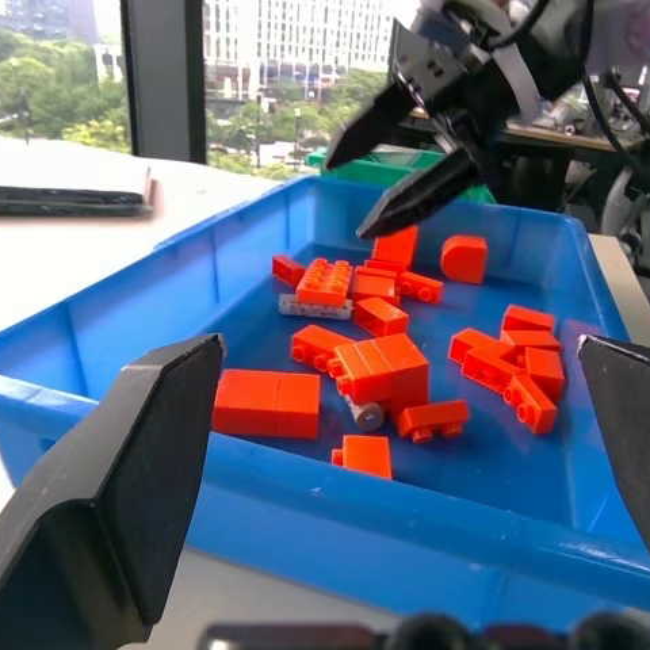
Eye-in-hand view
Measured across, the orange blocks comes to 42 millimetres.
